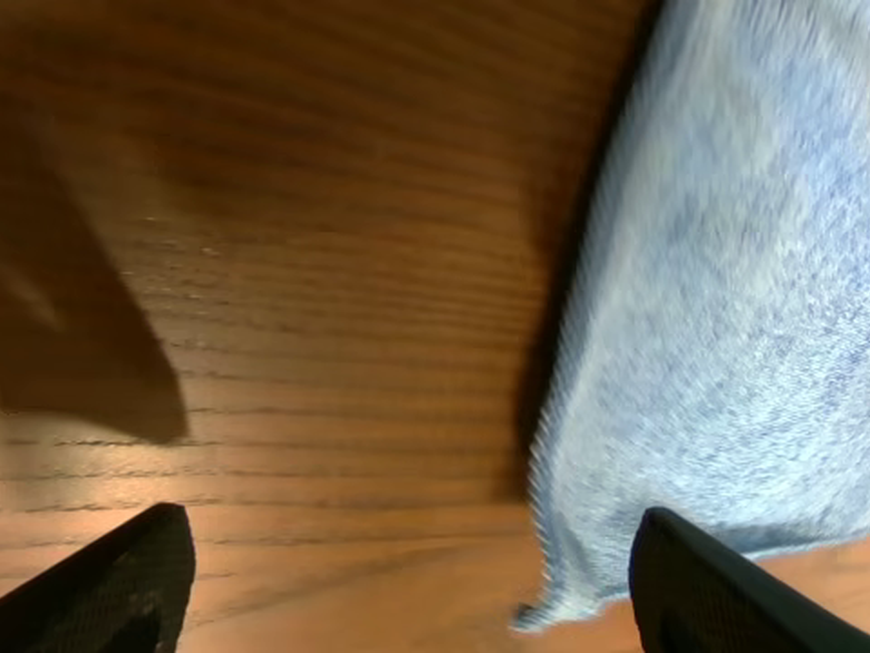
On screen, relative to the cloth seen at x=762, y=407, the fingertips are lower.
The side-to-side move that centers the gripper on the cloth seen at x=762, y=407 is 10.6 centimetres right.
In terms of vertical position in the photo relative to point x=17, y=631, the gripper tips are further up.
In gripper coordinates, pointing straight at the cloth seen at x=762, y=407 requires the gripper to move down.
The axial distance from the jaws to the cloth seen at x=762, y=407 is 7.4 centimetres.
